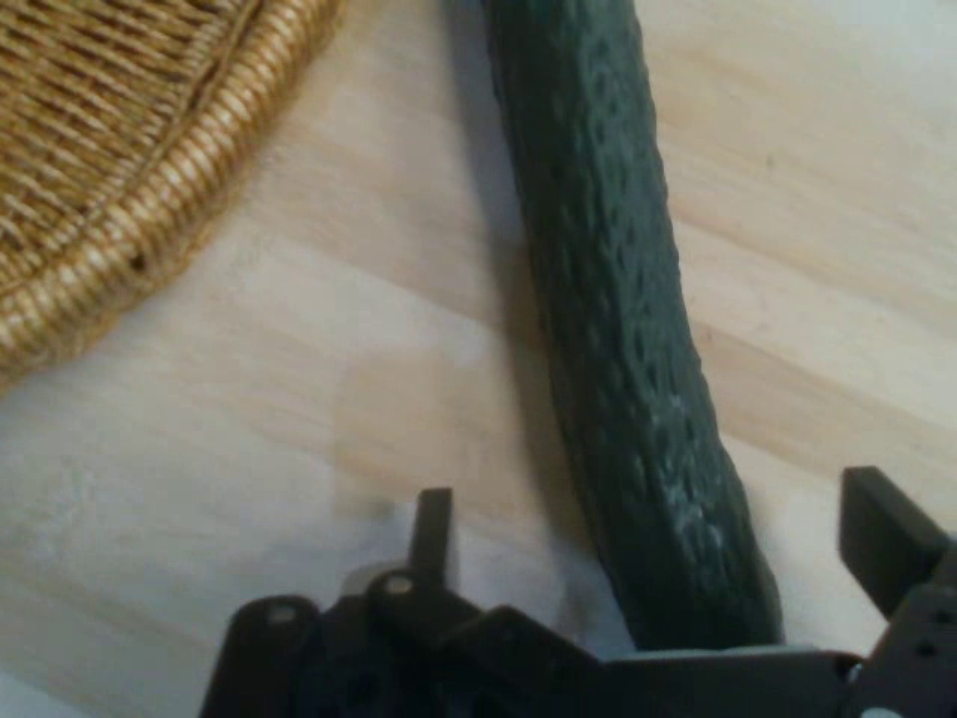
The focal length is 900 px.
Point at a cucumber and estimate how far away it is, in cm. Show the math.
Pixel: (660, 492)
Endpoints: (546, 342), (684, 308)
Span in the image = sqrt((684 - 546)^2 + (342 - 308)^2) = 142 px
True span: about 3.1 cm
Distance = focal length * true span / span in the image = 900 * 3.1 / 142 = 19.6 cm
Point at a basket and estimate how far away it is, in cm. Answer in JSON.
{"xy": [138, 103], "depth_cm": 22.7}
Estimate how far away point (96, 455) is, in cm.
21.1
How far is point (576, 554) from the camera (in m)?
0.213
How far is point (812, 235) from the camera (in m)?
0.236
